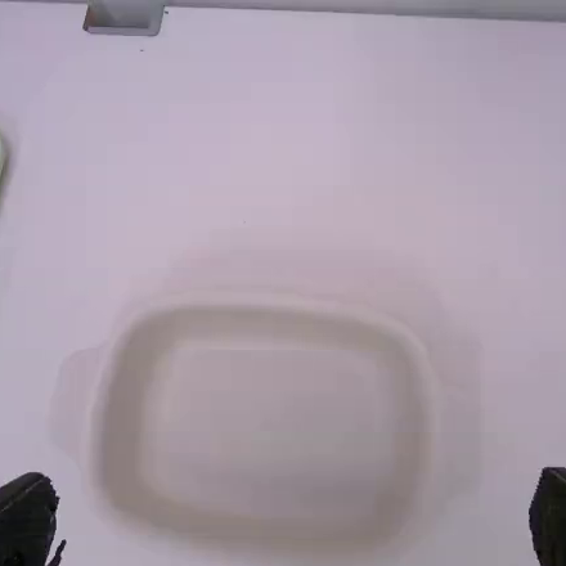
Prompt: How much more must the gripper move forward for its fingers to be level with the white dish seen at (261, 418)?
Response: About 184 millimeters, forward only.

Prompt: lateral offset of the white dish seen at (261, 418) from the gripper fingers?
Response: Roughly 21 millimeters left for the white dish seen at (261, 418).

